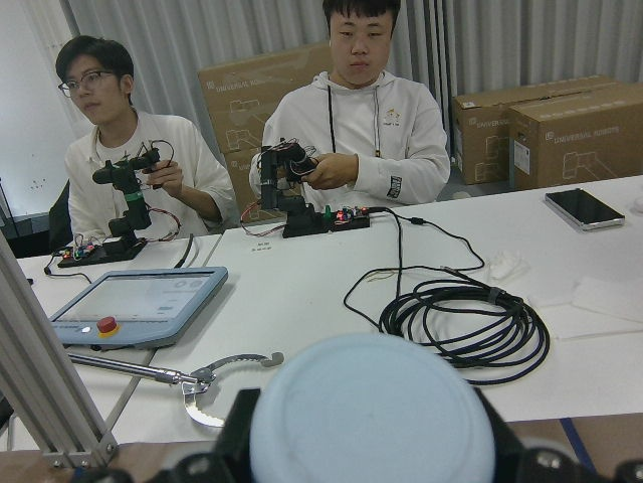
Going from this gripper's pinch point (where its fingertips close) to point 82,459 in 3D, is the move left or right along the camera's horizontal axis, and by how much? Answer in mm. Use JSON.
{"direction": "left", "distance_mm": 252}

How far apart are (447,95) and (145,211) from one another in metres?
2.48

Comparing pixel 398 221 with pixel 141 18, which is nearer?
pixel 398 221

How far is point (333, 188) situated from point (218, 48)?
2.21 meters

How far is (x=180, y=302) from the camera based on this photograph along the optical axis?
2.701 feet

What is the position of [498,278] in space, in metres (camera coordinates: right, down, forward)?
(0.289, 0.060, 0.771)

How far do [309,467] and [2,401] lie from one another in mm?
757

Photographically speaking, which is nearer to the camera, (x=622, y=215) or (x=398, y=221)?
(x=622, y=215)

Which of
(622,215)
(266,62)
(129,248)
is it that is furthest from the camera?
(266,62)

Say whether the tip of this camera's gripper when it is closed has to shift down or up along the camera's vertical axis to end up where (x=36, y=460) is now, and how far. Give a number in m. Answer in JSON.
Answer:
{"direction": "down", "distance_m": 0.176}

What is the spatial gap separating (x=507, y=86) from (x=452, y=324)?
2791mm

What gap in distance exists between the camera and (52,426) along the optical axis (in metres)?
0.45

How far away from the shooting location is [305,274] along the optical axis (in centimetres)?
89.7

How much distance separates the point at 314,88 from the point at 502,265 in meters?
0.83

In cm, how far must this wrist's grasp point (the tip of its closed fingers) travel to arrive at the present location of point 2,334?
37.2

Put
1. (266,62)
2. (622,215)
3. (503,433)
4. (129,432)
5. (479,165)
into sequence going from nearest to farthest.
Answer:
1. (503,433)
2. (129,432)
3. (622,215)
4. (266,62)
5. (479,165)

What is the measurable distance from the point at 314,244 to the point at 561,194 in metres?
0.53

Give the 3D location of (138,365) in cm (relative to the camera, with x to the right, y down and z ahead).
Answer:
(-27.2, 18.2, 68.5)

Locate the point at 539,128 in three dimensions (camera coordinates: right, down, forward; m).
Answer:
(1.071, -0.562, 2.321)

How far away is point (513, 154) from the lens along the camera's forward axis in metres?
2.64

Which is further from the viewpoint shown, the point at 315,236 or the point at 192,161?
the point at 192,161

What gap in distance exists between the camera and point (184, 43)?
3.00 meters

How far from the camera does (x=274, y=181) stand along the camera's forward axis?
108.2cm

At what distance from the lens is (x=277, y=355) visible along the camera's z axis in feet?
2.23

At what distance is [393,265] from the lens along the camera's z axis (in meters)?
0.87

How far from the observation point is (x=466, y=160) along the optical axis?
283.9 cm

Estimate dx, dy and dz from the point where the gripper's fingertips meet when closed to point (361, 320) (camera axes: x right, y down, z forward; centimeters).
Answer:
(4.8, 6.8, 58.2)
